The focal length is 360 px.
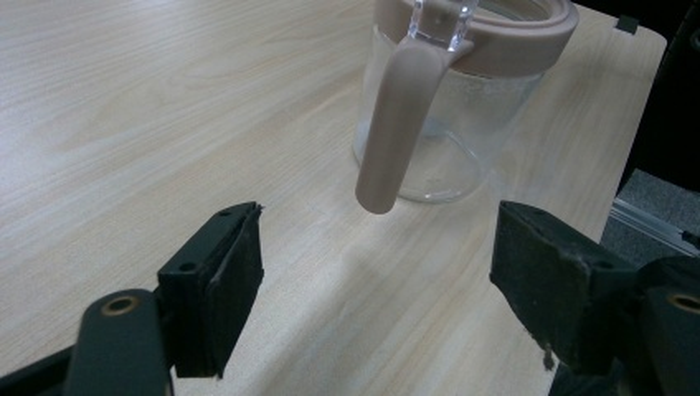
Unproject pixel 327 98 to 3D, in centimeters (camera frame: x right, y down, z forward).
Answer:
(-1.5, -6.7, 24.1)

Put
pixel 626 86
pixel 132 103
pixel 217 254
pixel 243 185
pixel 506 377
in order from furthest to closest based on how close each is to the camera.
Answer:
1. pixel 626 86
2. pixel 132 103
3. pixel 243 185
4. pixel 506 377
5. pixel 217 254

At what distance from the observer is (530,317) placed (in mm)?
83

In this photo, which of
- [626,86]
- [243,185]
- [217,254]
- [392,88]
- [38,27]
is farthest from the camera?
[626,86]

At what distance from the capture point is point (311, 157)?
202mm

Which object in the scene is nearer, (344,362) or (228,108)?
(344,362)

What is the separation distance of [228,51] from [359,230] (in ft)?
0.585

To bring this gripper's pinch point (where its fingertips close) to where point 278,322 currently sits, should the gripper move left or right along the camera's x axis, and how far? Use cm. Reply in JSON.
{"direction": "left", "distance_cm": 3.8}

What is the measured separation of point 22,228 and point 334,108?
16.9cm

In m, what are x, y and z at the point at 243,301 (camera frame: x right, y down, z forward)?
(-0.025, 0.025, 0.085)

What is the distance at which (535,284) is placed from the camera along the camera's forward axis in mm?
80

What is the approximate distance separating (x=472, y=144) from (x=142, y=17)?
10.74 inches

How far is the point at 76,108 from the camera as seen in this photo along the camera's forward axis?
0.201 meters

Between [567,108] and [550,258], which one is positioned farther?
[567,108]

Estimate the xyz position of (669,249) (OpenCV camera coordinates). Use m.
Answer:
(0.968, 0.156, 1.077)

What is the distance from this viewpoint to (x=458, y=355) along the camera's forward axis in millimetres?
140

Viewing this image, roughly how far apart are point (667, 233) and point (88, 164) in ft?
4.793

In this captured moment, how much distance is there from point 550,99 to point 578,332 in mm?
262

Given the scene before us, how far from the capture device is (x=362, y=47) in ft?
0.966

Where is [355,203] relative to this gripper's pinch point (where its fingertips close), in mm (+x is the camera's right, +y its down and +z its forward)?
(-7, -5, 71)

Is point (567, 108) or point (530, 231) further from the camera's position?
point (567, 108)

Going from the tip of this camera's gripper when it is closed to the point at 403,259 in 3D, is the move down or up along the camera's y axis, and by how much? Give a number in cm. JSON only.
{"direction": "down", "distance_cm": 2.1}

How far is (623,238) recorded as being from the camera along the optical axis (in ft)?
3.512

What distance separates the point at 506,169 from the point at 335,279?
0.427ft

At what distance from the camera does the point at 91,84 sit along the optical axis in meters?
0.217

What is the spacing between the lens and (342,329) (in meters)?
0.141

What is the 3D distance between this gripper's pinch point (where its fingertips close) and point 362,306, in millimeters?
51
